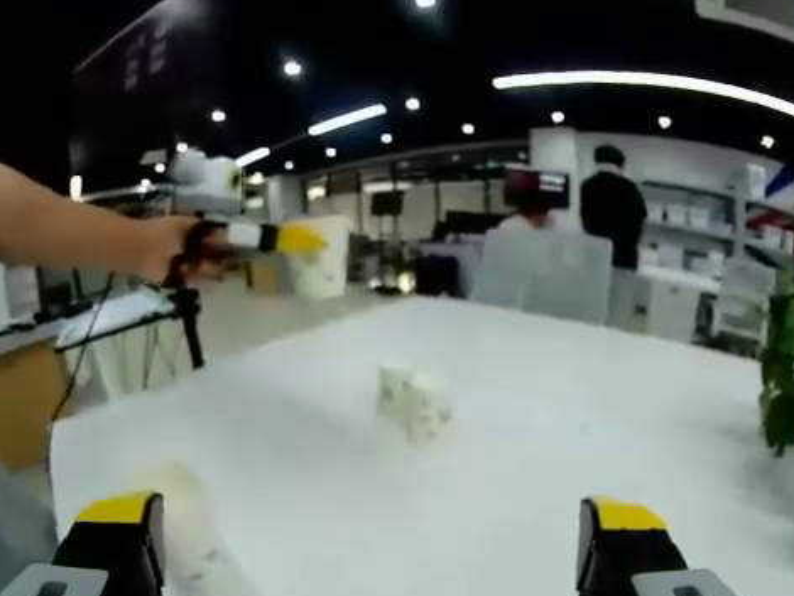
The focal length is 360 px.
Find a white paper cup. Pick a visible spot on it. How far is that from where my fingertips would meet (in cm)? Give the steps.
Where the fingertips would meet: pixel (396, 488), depth: about 12.8 cm
White paper cup: pixel (318, 274), depth: about 35.5 cm
Forward = object depth - fingertip depth = 35.5 - 12.8 = 22.7 cm
Right of the fingertips: about -6.0 cm
Down from the fingertips: about -12.5 cm
Distance = sqrt(forward^2 + right^2 + down^2) = sqrt(22.7^2 + (-6.0)^2 + (-12.5)^2) = 26.6 cm
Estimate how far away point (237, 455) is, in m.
0.436
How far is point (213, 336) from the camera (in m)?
3.794
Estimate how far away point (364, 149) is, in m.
5.421
